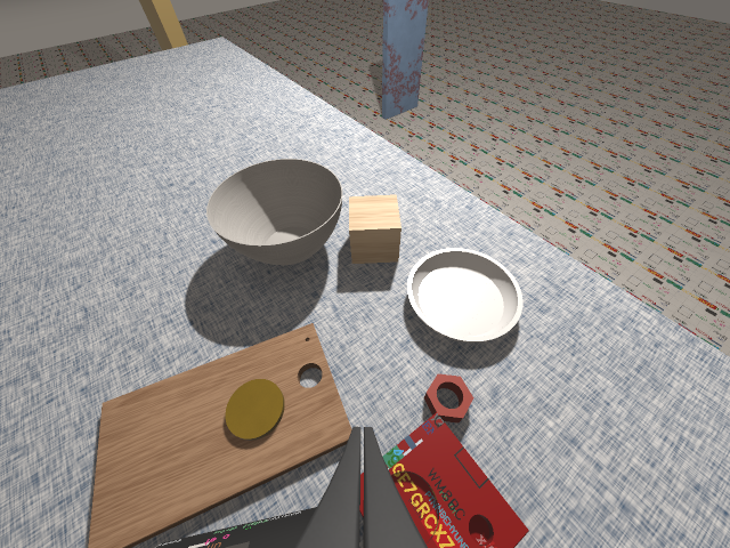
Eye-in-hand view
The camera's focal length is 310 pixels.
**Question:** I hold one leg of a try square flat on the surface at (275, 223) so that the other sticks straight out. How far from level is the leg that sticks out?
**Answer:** 41 degrees

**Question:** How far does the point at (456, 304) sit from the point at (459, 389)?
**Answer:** 8.8 cm

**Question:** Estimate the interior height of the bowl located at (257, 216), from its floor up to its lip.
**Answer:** 7.1 cm

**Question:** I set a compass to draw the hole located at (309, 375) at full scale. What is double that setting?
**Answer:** 2.1 cm

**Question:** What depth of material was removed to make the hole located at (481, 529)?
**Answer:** 0.8 cm

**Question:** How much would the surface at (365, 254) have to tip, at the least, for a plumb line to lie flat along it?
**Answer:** 0 degrees

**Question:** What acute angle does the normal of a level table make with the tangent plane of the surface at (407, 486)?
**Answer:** 90 degrees

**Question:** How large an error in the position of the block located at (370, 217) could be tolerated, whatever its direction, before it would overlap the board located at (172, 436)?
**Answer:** 8.8 cm

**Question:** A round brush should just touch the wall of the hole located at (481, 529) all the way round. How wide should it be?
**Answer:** 1.4 cm

